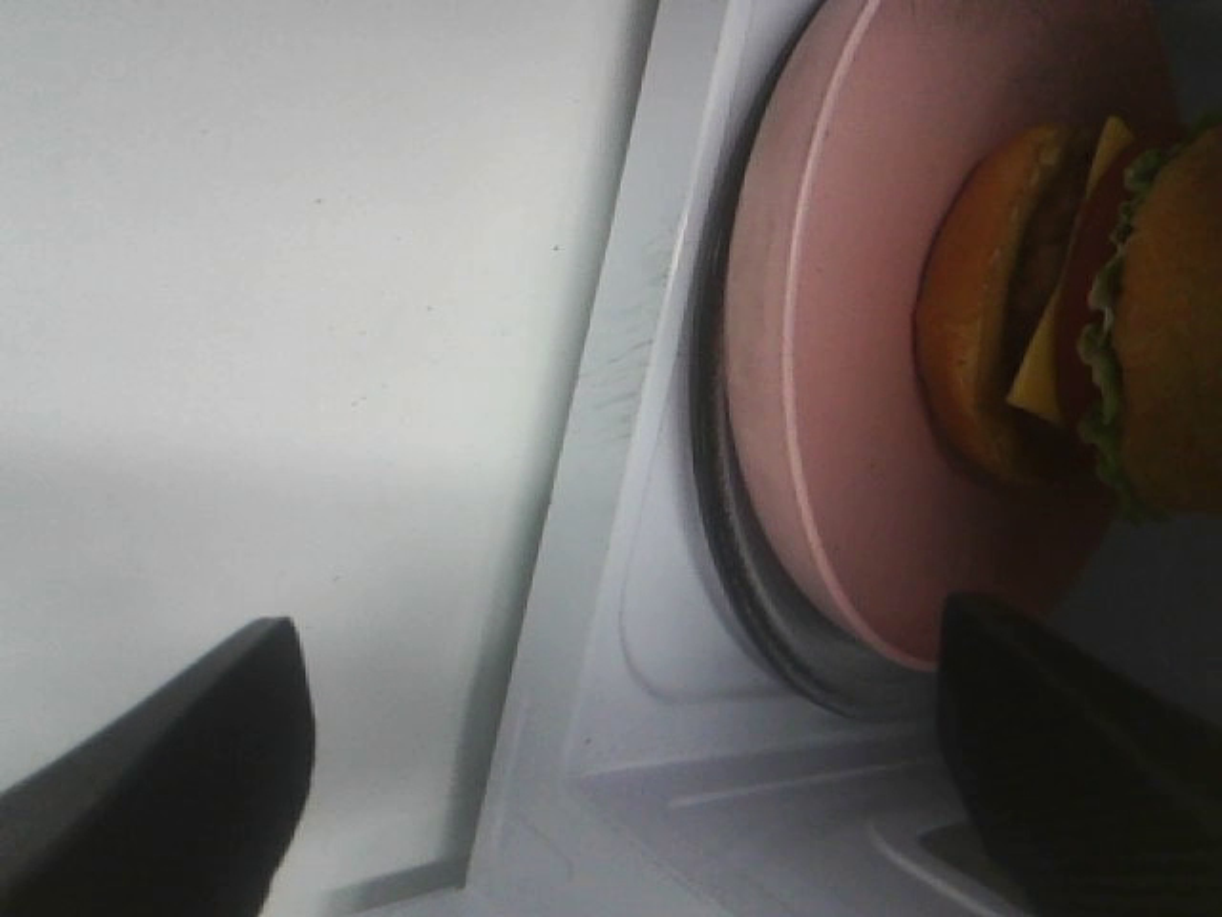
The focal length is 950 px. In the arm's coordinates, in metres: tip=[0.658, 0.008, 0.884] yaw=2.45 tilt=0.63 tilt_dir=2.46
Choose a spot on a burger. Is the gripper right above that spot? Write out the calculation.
Burger: pixel (1066, 319)
Where the gripper would land: (260, 395)
Error right in the image ≈ 0.165 m
Error up in the image ≈ 0.014 m
Image right, in the arm's axes = (cos(yaw), sin(yaw)) = (cos(2.45), sin(2.45)) = (-0.770, 0.638)
Image up, in the arm's axes = (-sin(yaw), cos(yaw)) = (-0.638, -0.770)
Move = error right × image right + error up × image up = 0.165 × (-0.770, 0.638) + 0.014 × (-0.638, -0.770) = (-0.136, 0.094) m
Target = tip + move = (0.658, 0.008) + (-0.136, 0.094) = (0.522, 0.102) m
Length of the move = √((-0.136)² + 0.094²) = 0.165 m
Lined up (within 0.02 m)? 0.165 ≥ 0.02, so no
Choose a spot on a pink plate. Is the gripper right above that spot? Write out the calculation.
Pink plate: pixel (898, 90)
Where the gripper would land: (260, 395)
Error right in the image ≈ 0.157 m
Error up in the image ≈ 0.065 m
Image right, in the arm's axes = (cos(yaw), sin(yaw)) = (cos(2.45), sin(2.45)) = (-0.770, 0.638)
Image up, in the arm's axes = (-sin(yaw), cos(yaw)) = (-0.638, -0.770)
Move = error right × image right + error up × image up = 0.157 × (-0.770, 0.638) + 0.065 × (-0.638, -0.770) = (-0.162, 0.050) m
Target = tip + move = (0.658, 0.008) + (-0.162, 0.050) = (0.496, 0.058) m
Length of the move = √((-0.162)² + 0.050²) = 0.170 m
Lined up (within 0.02 m)? 0.170 ≥ 0.02, so no
